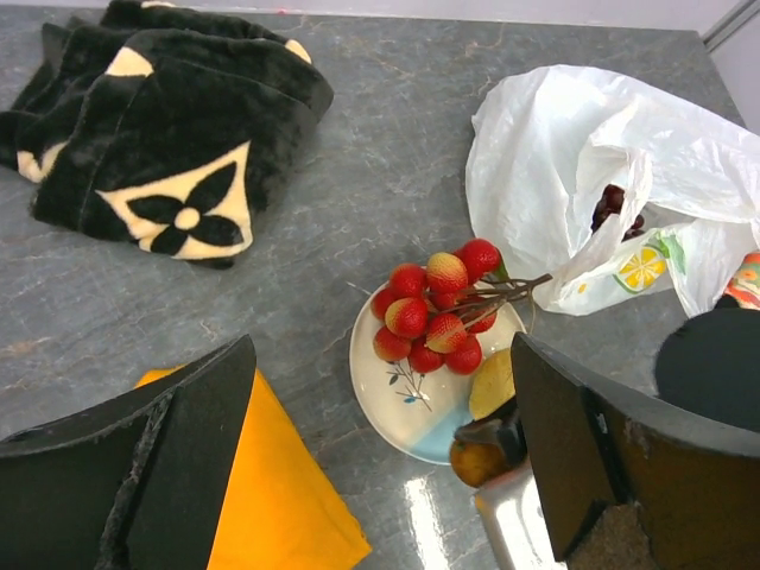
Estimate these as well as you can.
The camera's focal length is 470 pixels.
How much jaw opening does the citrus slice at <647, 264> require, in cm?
3.7

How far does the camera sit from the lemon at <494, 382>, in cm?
44.5

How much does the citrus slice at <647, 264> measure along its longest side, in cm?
5.9

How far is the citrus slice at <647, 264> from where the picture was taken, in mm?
513

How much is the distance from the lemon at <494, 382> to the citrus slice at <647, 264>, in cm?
23.0

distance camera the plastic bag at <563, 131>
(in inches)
18.9

